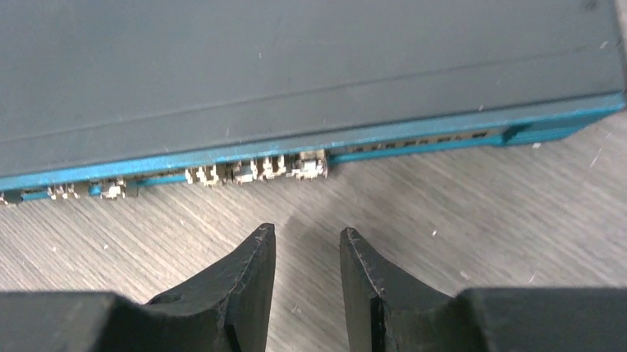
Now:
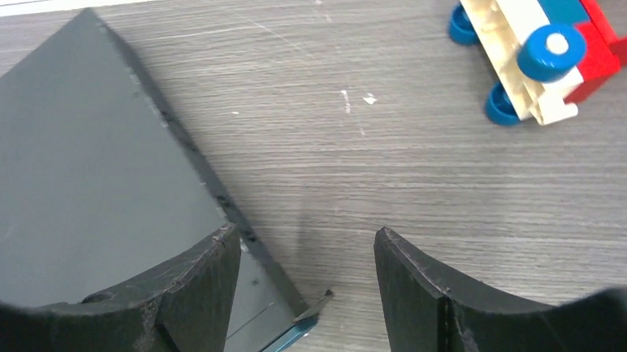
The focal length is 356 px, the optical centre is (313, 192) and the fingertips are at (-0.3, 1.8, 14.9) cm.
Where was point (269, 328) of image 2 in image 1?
[583, 75]
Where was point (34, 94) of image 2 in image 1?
out of view
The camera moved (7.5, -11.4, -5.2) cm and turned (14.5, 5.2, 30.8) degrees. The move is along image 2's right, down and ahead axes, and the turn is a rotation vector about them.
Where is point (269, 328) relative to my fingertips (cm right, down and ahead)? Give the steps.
In image 1: (583, 75)
Lens distortion: small
Without the rotation = (583, 75) rotated by (-14.5, -5.2, -30.8) degrees = (455, 73)
Parallax in y = 73 − 328 = -255 px
Pixels from centre = 73 − 192 = -119 px
Depth = (focal length × move down − pixels from centre × move ahead) / parallax = (356 × (-11.4) − (-119) × (-5.2)) / (-255) = (-4058.4 − 618.8) / (-255) = -4677.2 / (-255) = 18.3 cm
Right of the camera = (x − centre x) × depth / focal length = (269 − 313) × 18.3 / 356 = -2.3 cm
Down from the camera = (y − centre y) × depth / focal length = (328 − 192) × 18.3 / 356 = 7.0 cm
Offset = (right, down, depth) − fingertips = (-2.3, 7.0, 18.3) − (-0.3, 1.8, 14.9) = (-2.0, 5.2, 3.4) cm
Is that point where the fingertips would close? no
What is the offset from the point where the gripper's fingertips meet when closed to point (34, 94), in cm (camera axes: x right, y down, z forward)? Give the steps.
In image 1: out of view, so can't triangulate
Depth by eye ≈ 26.1 cm
Right of the camera ≈ -20.8 cm
Down from the camera ≈ -7.3 cm
Offset = (right, down, depth) − fingertips = (-20.8, -7.3, 26.1) − (-0.3, 1.8, 14.9) = (-20.5, -9.1, 11.2) cm
Is that point where the fingertips would close? no
